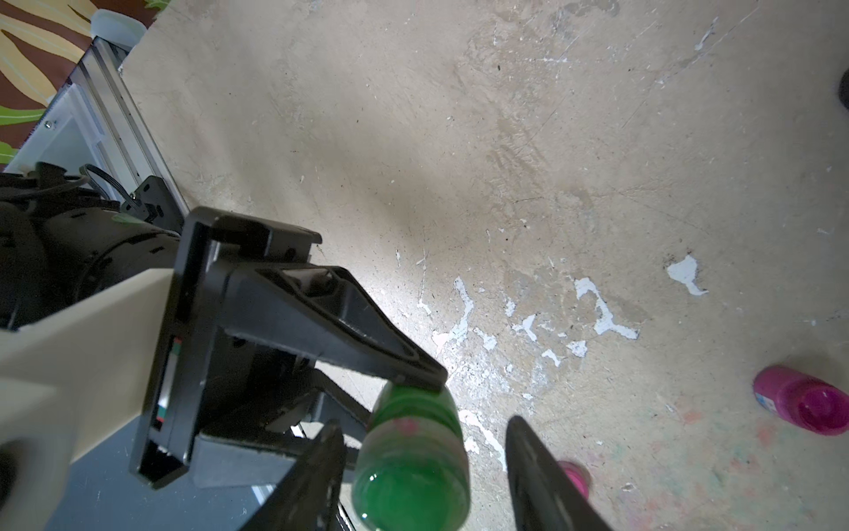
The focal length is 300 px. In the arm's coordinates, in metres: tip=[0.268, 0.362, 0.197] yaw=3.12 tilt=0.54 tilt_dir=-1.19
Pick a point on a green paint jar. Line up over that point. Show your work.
Green paint jar: at (411, 474)
Going straight down, the gripper lands at: (424, 435)
Offset right in the picture ≈ 0.000 m
Offset up in the picture ≈ -0.002 m
Picture right, in the arm's axes = (cos(yaw), sin(yaw)) = (cos(3.12), sin(3.12)) = (-1.000, 0.022)
Picture up, in the arm's axes = (-sin(yaw), cos(yaw)) = (-0.022, -1.000)
Move = offset right · picture right + offset up · picture up = 0.000 · (-1.000, 0.022) + (-0.002) · (-0.022, -1.000) = (0.000, 0.002) m
Target = tip + move = (0.268, 0.362) + (0.000, 0.002) = (0.268, 0.364) m
Distance to move = √(0.000² + 0.002²) = 0.002 m
Lined up before the move (within 0.02 m)? 0.002 < 0.02, so yes
